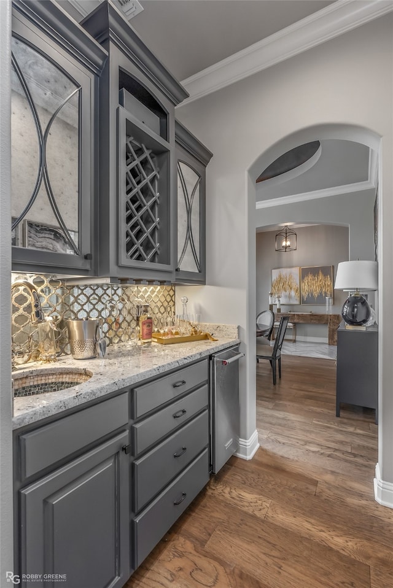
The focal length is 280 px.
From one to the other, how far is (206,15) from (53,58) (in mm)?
1262

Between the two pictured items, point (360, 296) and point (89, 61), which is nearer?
point (89, 61)

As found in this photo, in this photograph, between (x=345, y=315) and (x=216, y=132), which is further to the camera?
(x=345, y=315)

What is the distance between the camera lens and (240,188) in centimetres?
235

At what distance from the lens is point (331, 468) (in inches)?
84.4

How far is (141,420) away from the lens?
4.23ft

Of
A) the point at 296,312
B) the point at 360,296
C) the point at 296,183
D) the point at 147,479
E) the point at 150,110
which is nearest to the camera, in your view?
the point at 147,479

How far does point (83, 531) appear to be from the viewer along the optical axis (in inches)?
38.9

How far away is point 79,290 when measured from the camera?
5.83ft

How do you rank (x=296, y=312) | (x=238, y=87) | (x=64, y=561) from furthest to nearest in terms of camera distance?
(x=296, y=312) > (x=238, y=87) > (x=64, y=561)

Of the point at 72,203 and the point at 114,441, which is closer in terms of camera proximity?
the point at 114,441

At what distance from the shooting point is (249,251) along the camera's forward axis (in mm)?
2354

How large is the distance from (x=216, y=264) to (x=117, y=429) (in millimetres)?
1585

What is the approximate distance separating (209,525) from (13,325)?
5.00ft

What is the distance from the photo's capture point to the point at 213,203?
2.48m

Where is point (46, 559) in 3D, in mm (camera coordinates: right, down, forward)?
(-468, 832, 891)

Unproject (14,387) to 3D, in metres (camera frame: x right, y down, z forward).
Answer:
(-0.83, 0.43, 1.30)

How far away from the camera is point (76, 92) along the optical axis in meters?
1.41

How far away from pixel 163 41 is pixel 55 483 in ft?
9.13

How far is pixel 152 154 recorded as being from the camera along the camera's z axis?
191 cm

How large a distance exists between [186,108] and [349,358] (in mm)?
2975

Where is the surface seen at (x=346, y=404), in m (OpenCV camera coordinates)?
(1.77, 1.31, 3.36)

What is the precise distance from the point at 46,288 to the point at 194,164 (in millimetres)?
1519
